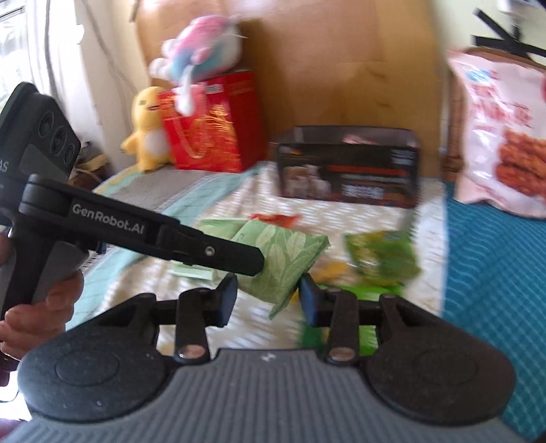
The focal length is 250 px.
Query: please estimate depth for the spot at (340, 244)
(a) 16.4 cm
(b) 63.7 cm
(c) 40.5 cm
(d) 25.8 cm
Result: d
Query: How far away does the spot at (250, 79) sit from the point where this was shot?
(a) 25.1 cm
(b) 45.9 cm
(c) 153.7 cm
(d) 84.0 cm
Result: b
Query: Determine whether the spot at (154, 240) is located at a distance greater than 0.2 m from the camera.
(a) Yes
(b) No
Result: b
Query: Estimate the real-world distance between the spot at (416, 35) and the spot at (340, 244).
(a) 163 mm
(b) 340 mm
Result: b
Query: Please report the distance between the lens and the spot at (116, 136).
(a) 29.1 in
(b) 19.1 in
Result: a
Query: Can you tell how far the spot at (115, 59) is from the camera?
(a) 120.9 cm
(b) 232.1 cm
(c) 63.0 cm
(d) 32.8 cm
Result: c
